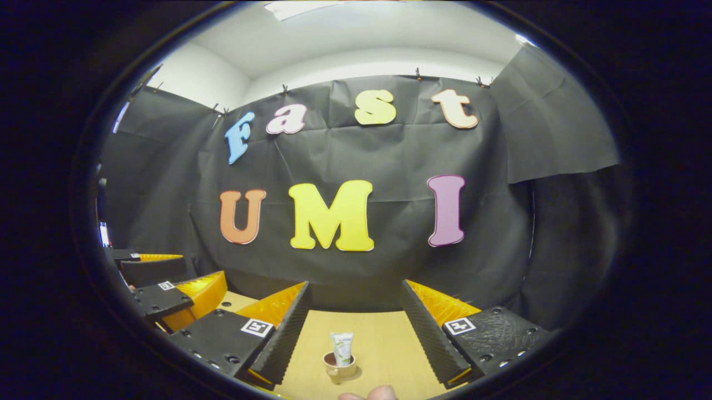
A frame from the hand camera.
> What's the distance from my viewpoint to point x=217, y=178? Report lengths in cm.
The depth is 72.0 cm.
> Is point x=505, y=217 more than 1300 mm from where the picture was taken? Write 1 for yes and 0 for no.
0
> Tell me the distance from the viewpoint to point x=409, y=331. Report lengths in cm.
Around 46.9 cm.
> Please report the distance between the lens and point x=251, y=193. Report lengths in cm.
It's 68.3 cm away.
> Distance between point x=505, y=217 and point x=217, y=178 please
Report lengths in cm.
Approximately 141.5 cm.
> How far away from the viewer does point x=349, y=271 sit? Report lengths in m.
Around 0.656 m.
